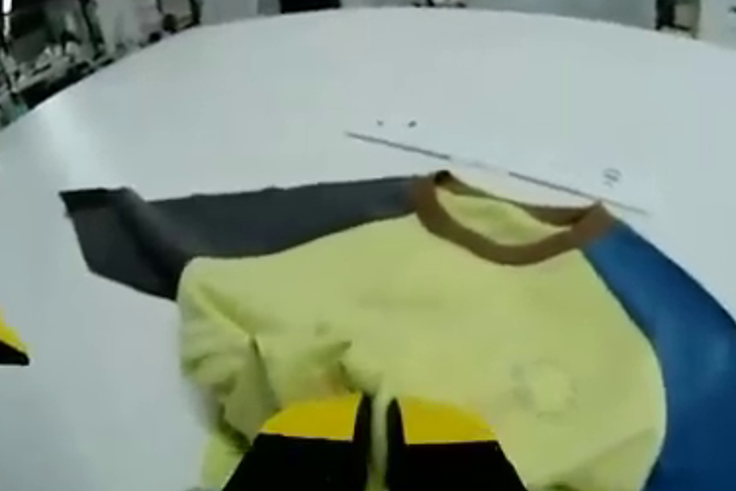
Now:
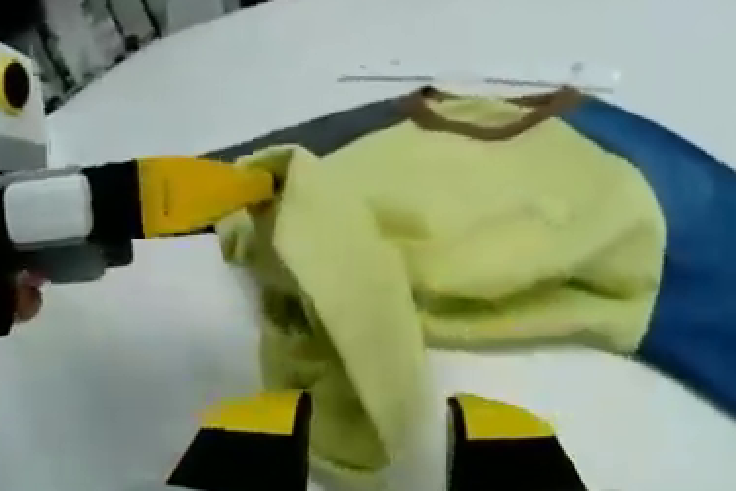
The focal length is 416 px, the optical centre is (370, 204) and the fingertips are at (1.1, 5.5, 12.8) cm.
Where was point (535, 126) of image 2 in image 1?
[554, 257]
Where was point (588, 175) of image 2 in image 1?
[598, 342]
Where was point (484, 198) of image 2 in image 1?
[477, 348]
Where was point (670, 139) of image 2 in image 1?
[696, 298]
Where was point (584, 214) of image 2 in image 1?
[583, 402]
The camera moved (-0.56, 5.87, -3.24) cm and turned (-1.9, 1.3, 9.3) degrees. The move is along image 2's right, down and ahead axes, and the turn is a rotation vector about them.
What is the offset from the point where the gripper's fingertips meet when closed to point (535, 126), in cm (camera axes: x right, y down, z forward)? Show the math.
In image 1: (554, 257)
Lens distortion: too large to triangulate
Estimated depth ≈ 26.5 cm
Right of the camera ≈ 11.3 cm
Down from the camera ≈ -5.4 cm
Offset = (right, down, depth) − fingertips = (11.3, -5.4, 26.5) − (1.1, 5.5, 12.8) = (10.2, -10.9, 13.7) cm
Would closing now pinch that exact spot? no
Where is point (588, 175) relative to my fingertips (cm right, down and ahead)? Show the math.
In image 1: (598, 342)
Lens distortion: too large to triangulate
Estimated depth ≈ 20.7 cm
Right of the camera ≈ 12.0 cm
Down from the camera ≈ -1.6 cm
Offset = (right, down, depth) − fingertips = (12.0, -1.6, 20.7) − (1.1, 5.5, 12.8) = (10.9, -7.1, 7.9) cm
Would closing now pinch that exact spot? no
